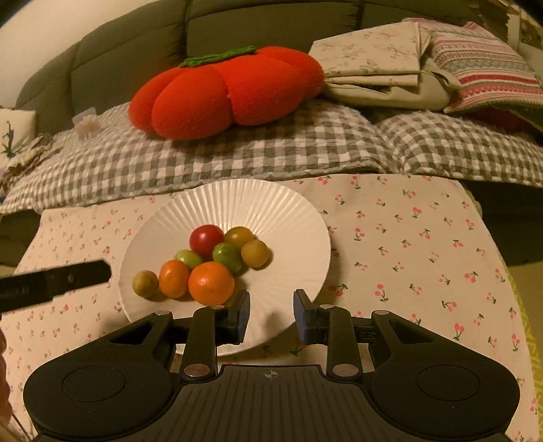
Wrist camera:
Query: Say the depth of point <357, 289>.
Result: 23.0 cm
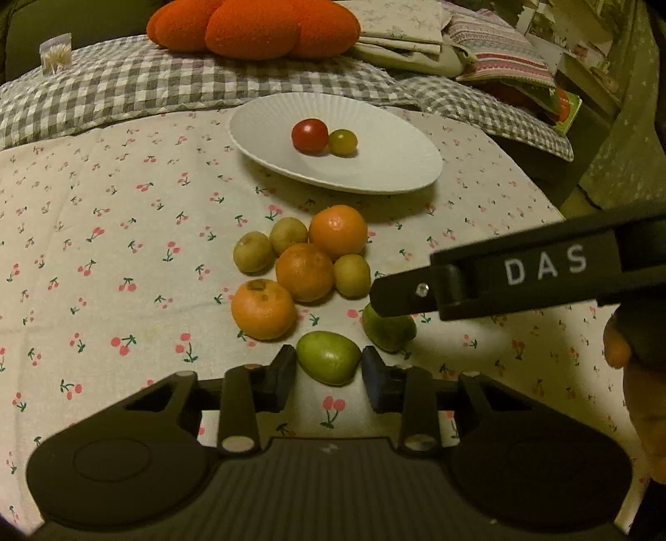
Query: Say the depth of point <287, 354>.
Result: 13.6 cm
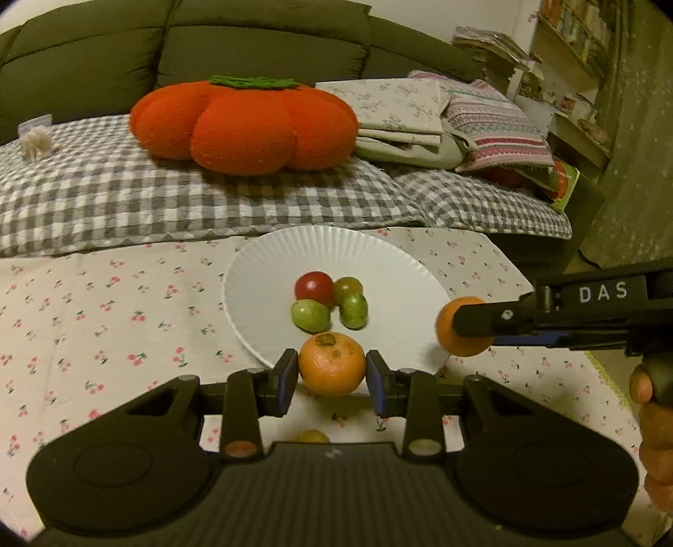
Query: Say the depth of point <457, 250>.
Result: 44.8 cm
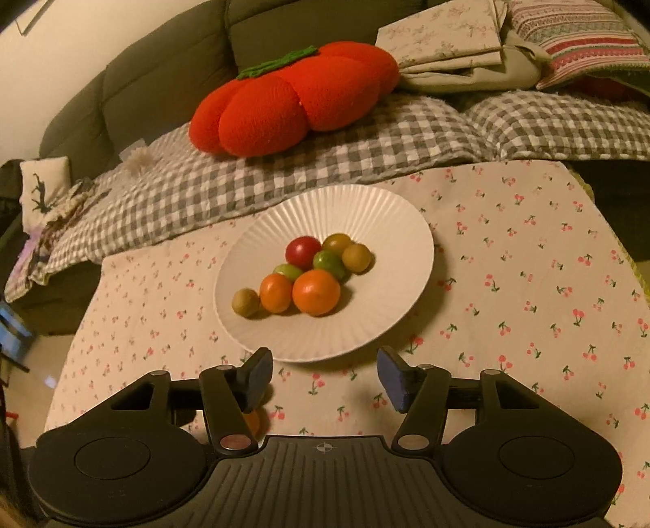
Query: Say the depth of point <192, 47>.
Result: 66.7 cm
